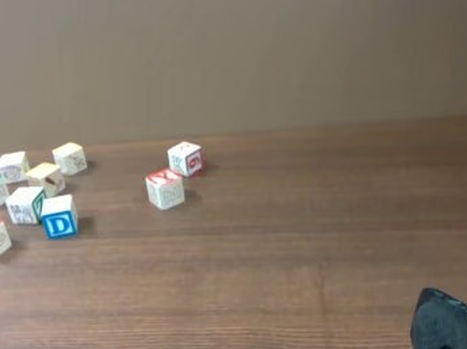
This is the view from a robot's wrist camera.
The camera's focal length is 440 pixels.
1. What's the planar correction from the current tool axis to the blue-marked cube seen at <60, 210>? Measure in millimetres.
You'd move 143mm left and 167mm down.
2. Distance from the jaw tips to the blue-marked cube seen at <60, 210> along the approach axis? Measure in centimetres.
Close to 29.9cm.
